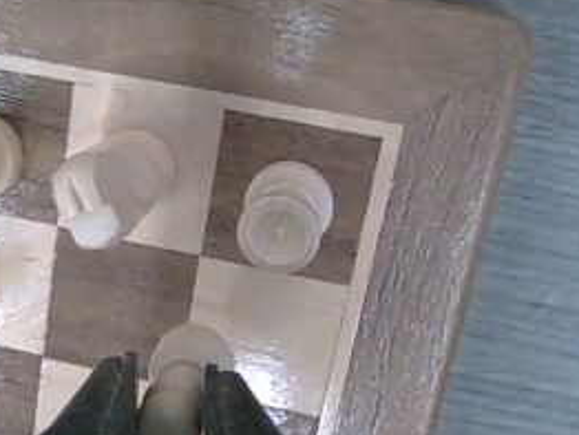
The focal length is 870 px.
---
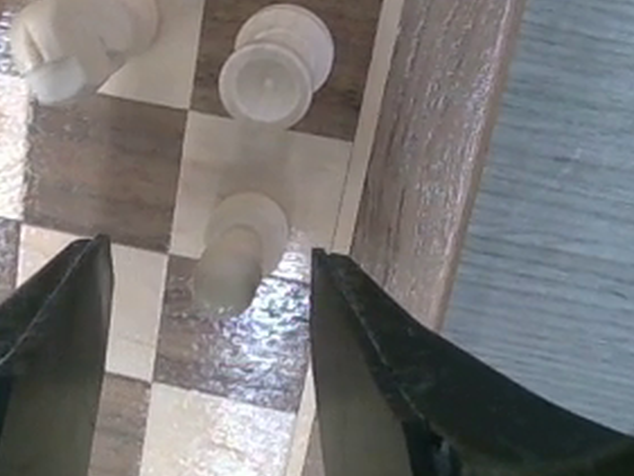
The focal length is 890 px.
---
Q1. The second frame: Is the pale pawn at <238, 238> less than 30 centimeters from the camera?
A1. Yes.

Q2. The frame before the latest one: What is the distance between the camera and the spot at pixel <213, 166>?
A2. About 17.2 centimeters.

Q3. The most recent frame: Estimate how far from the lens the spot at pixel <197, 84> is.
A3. About 15.8 centimeters.

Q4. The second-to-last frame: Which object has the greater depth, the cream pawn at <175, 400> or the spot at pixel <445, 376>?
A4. The spot at pixel <445, 376>.

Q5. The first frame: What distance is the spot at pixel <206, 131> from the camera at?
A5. About 17.0 centimeters.

